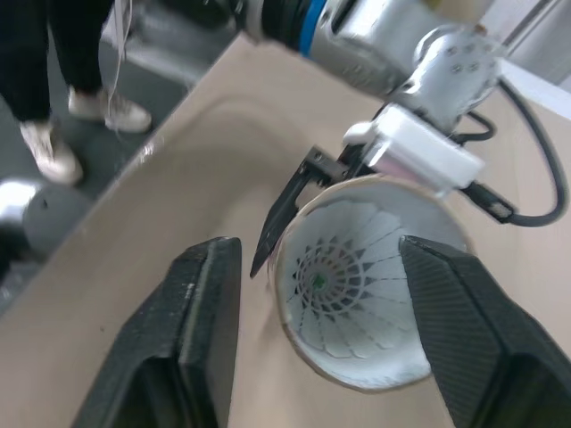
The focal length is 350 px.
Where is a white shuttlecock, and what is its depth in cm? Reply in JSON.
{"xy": [343, 296], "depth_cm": 17.1}
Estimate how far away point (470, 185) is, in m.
0.17
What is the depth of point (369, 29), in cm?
20.7
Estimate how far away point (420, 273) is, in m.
0.09
